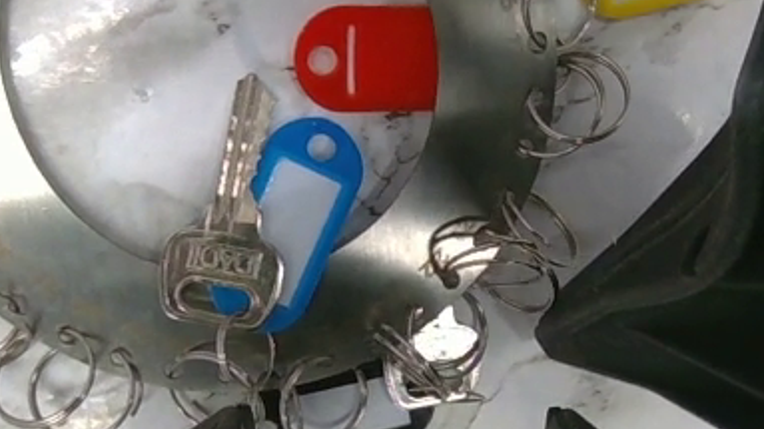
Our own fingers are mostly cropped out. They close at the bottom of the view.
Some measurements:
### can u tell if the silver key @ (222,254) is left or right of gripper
Left

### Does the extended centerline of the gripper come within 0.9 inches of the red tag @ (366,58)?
No

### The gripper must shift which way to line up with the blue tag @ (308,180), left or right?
Left

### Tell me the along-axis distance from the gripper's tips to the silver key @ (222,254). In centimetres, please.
Approx. 3.9 centimetres

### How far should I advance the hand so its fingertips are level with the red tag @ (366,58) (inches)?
Approx. 2.7 inches

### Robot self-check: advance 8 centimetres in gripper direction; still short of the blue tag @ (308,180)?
No

